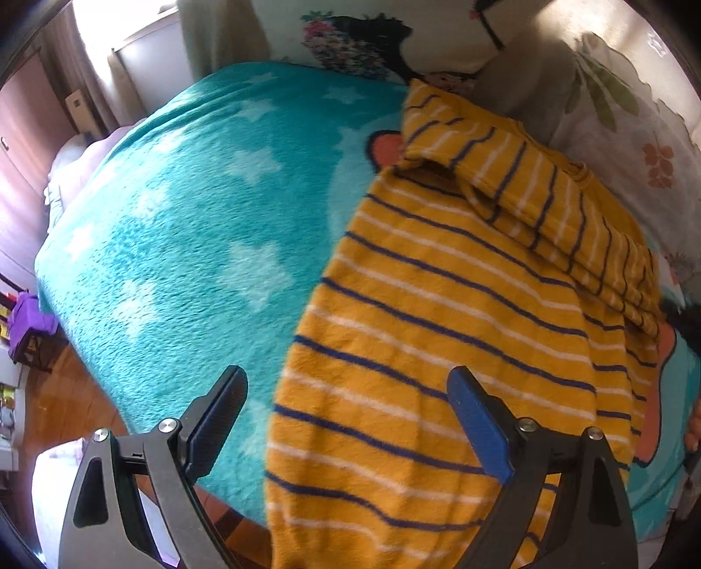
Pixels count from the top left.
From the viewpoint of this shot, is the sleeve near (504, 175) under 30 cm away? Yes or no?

Yes.

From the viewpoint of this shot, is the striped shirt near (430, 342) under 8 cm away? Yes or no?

No.

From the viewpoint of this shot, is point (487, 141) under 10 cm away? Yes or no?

No.

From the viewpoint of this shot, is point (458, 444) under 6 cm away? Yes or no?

No.

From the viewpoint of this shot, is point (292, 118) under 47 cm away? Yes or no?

Yes.

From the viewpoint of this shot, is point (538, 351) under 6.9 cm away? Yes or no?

No.

